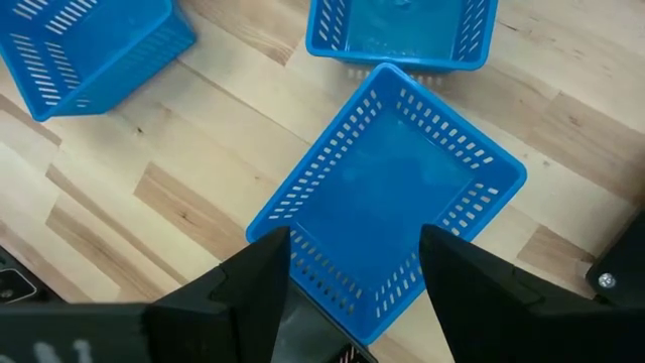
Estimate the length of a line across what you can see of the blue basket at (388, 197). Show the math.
Actual size ≈ 15.3 cm
Opposite edges: (303, 288), (459, 115)
Size in pixels = √((459 − 303)² + (288 − 115)²) = 233 px
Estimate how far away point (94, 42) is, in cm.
32.1
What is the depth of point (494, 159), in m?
0.203
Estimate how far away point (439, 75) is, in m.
0.255
